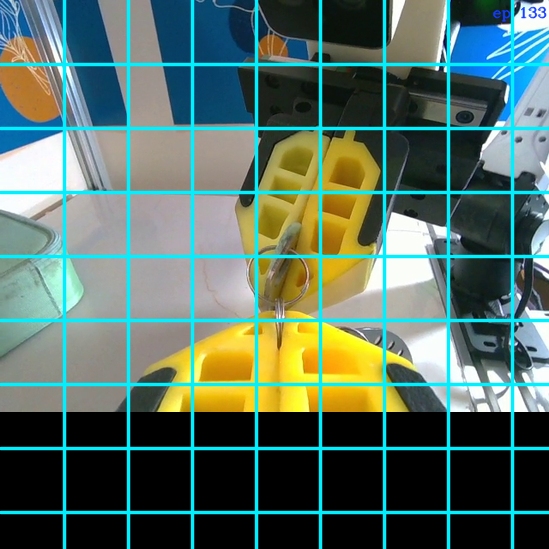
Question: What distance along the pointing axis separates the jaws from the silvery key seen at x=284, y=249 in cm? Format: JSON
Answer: {"answer_cm": 2.2}

